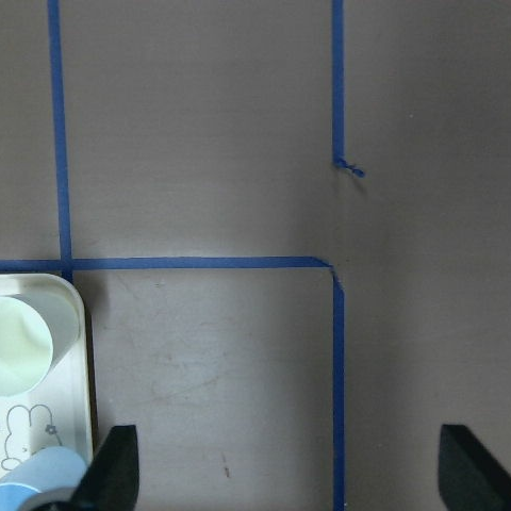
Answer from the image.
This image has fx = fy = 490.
Relative to the gripper, is the pale green cup seen at [2, 343] on the left? Format: JSON
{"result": true}

How much does the wrist need to advance for the fingertips to be even with the pale green cup seen at [2, 343]? Give it in millimetres. Format: JSON
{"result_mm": 274}

